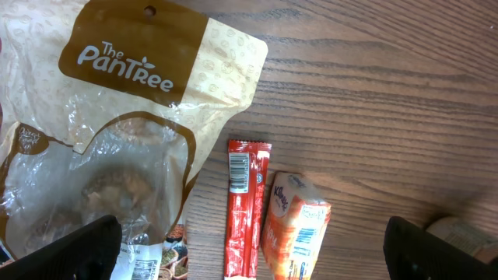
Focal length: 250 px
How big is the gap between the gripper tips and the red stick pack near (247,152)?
10.3 cm.
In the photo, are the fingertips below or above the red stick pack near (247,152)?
Below.
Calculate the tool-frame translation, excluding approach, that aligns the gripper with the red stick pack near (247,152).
Left: 0.1 cm / down: 2.2 cm.
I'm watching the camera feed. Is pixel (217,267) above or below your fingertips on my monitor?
Below.
